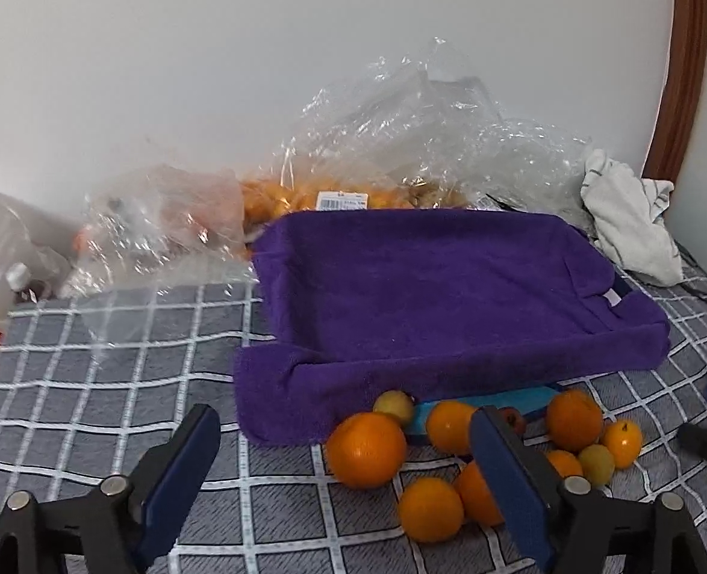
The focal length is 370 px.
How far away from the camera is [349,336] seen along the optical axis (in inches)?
10.67

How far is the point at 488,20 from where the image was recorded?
37.8 centimetres

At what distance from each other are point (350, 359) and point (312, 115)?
0.312 metres

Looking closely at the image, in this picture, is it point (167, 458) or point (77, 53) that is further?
point (77, 53)

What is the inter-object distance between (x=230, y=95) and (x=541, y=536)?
1.589ft

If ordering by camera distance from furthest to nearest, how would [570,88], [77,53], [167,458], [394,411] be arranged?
[570,88]
[77,53]
[394,411]
[167,458]

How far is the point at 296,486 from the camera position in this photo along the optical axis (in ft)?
0.583

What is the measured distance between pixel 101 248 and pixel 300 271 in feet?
0.620

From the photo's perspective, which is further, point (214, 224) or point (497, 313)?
point (214, 224)

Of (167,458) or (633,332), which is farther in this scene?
(633,332)

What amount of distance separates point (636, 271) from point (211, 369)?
46.8 cm

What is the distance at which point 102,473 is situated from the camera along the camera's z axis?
16.5 cm

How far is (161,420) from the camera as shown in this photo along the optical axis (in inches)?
7.95

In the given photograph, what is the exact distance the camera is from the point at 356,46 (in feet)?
1.265

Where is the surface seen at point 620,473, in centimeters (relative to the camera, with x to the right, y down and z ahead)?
(17.8, 11.9, 17.4)

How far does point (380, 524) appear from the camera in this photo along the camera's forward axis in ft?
0.530

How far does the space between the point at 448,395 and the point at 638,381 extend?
185 millimetres

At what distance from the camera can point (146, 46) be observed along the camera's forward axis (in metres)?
0.327

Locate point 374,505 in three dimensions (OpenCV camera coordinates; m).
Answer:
(0.012, 0.115, 0.172)

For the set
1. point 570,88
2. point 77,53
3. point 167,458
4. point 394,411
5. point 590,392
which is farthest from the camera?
point 570,88

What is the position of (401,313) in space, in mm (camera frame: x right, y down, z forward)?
(38, 21, 296)

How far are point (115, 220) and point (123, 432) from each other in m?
0.211

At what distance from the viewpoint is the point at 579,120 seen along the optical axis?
0.485m
